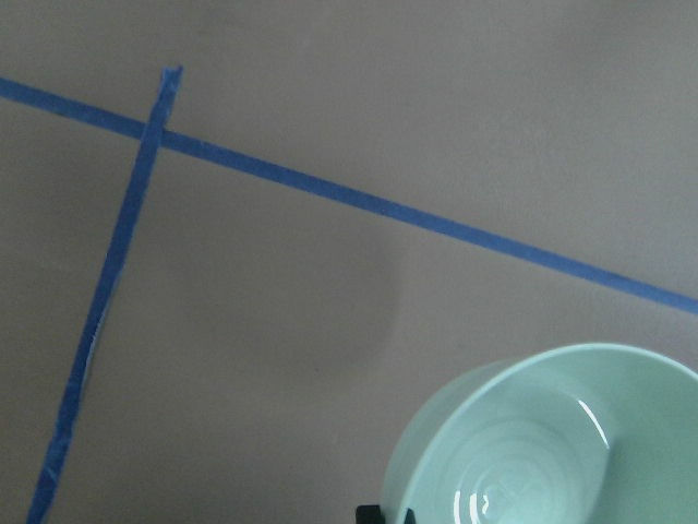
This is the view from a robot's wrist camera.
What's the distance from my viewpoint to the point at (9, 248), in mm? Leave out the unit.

269

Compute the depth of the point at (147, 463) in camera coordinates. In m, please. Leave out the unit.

0.275

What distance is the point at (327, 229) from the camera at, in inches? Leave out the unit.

11.9

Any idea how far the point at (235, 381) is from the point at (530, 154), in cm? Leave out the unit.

23.4

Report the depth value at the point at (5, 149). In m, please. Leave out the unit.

0.271

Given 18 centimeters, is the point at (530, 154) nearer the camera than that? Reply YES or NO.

NO

